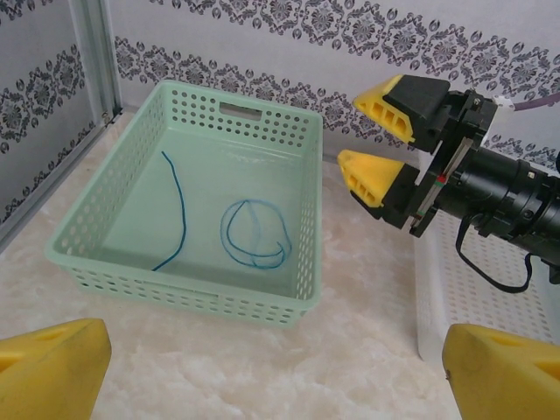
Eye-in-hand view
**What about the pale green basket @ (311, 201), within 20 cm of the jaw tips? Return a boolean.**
false

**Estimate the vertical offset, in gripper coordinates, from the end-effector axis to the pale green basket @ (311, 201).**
10.8 cm down

